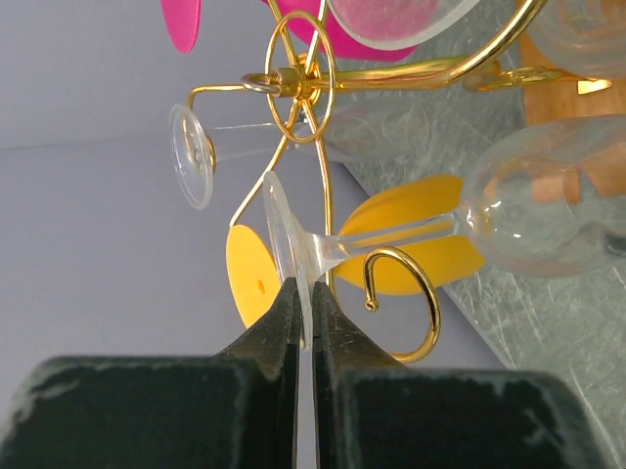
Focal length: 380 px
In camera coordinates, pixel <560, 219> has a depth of 15.4cm.
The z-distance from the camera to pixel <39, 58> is 46.7cm.
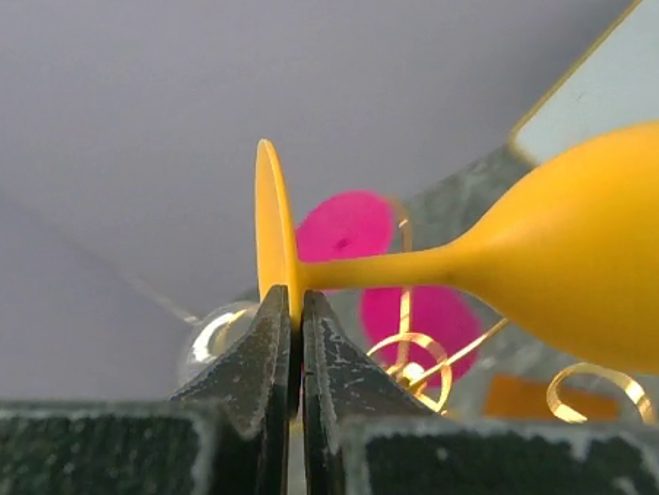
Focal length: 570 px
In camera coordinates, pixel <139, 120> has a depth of 61.3cm.
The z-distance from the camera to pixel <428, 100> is 70.3cm.
